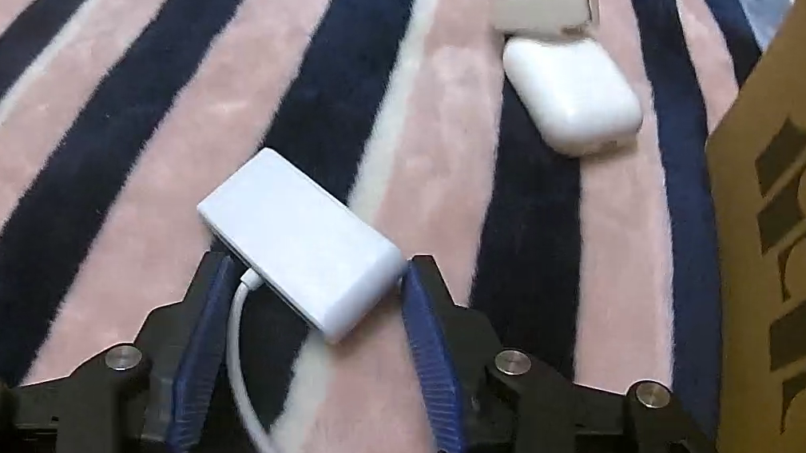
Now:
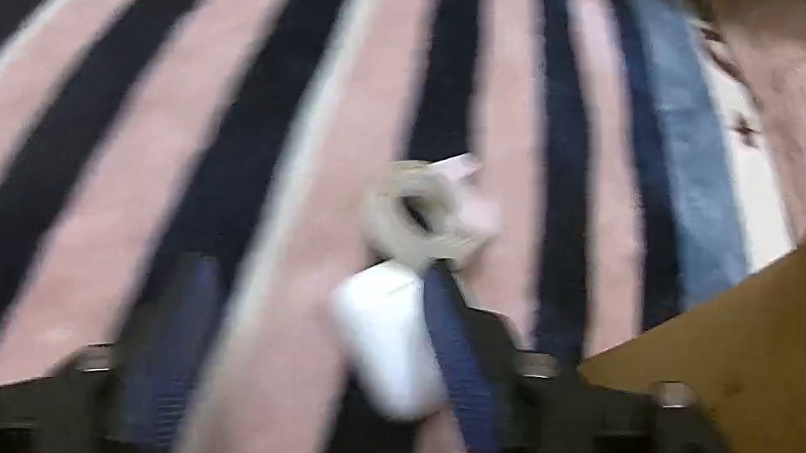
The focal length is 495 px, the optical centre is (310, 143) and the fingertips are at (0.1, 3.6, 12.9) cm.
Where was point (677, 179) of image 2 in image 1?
[751, 20]
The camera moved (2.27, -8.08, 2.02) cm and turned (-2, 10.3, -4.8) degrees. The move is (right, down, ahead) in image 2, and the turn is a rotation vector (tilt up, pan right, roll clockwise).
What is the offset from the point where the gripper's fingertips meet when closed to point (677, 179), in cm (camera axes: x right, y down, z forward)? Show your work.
Match in image 1: (751, 20)
Lens distortion: too large to triangulate
Depth by eye: about 21.9 cm
Right of the camera: about 20.5 cm
Down from the camera: about 2.0 cm
From the fingertips = (right, down, depth) - fingertips = (20.5, 2.0, 21.9) - (0.1, 3.6, 12.9) = (20.4, -1.6, 9.0) cm
Would closing now pinch that exact spot? no
